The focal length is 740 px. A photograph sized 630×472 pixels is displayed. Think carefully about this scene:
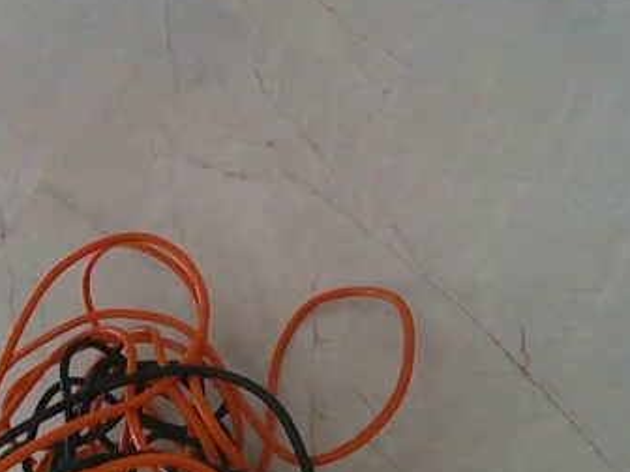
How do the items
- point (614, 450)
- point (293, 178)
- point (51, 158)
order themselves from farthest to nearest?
1. point (51, 158)
2. point (293, 178)
3. point (614, 450)

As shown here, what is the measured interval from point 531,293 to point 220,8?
4.46 inches

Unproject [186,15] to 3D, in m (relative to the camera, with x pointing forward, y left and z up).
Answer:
(0.203, 0.036, 0.061)

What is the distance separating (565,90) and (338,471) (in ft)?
0.269

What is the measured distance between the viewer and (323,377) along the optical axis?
0.476 feet

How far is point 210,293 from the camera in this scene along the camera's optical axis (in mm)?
164

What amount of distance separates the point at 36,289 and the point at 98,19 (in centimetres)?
9.2

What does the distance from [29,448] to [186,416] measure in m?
0.030

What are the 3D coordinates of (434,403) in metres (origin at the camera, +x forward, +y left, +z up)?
(0.134, -0.021, -0.030)

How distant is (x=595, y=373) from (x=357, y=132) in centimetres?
6.9

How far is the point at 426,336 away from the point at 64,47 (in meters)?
0.151

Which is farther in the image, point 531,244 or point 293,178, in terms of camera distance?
point 293,178

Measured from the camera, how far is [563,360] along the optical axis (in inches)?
5.06

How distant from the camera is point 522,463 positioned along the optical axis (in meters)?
0.125

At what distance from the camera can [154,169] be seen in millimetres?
187

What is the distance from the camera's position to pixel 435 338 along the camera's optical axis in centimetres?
13.9

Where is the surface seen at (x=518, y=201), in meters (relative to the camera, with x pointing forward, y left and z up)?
(0.142, -0.036, 0.006)

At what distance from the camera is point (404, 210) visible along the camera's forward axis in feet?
0.497

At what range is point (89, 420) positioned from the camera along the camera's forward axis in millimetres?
128

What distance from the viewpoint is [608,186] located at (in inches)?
5.37

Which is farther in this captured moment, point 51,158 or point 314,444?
point 51,158

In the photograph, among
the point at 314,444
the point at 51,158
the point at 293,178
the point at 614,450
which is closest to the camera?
the point at 614,450

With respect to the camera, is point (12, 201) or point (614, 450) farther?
point (12, 201)
